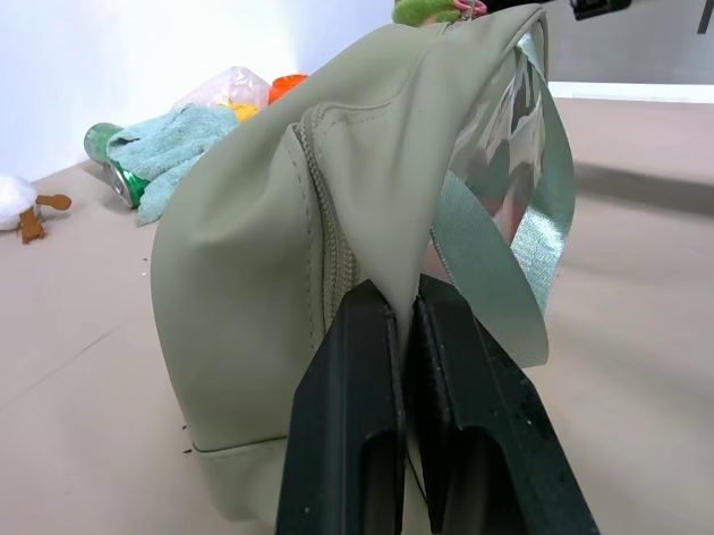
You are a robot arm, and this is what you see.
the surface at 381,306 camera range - 0.074 metres
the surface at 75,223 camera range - 0.469 metres
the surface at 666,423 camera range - 0.200 metres
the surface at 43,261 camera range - 0.409 metres
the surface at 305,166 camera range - 0.098 metres
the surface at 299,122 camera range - 0.109 metres
